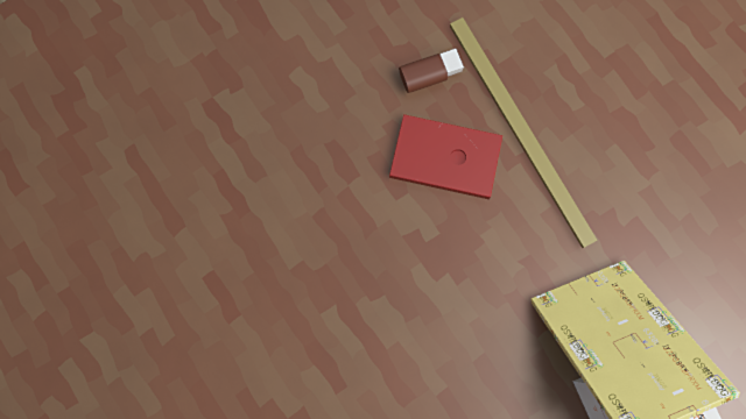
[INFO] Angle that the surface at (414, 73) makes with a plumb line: 88°
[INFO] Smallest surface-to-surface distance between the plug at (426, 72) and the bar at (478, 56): 0.4 inches
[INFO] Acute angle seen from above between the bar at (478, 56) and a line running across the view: 62°
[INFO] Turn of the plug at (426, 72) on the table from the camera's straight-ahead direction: 72°
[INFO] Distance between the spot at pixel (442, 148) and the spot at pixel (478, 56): 3.4 inches
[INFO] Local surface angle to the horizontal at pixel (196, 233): 0°
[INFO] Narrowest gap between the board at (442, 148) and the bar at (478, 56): 0.4 inches
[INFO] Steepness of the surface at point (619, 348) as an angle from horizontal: 37°
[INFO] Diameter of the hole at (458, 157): 0.5 inches
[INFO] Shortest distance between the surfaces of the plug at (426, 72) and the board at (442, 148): 0.8 inches
